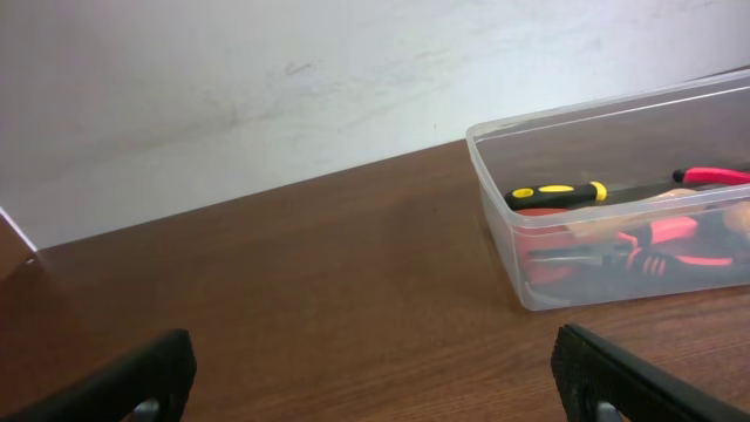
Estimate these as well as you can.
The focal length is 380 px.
How far does the TCP still need to travel forward to reach the level of the yellow-black handle seen at x=551, y=195? (Unit: metres) A rough figure will do. -> 0.29 m
Along the direction of approach, how far does the container seen at x=618, y=141 lie ahead of the tips? (Unit: metres) A rough figure will do. -> 0.32 m
Lateral offset, tool tip to the yellow-black handle seen at x=551, y=195? (Unit: metres) A rough figure will do. -> 0.18 m to the right
Where's the container seen at x=618, y=141 relative to the claw, left or right? -> Right
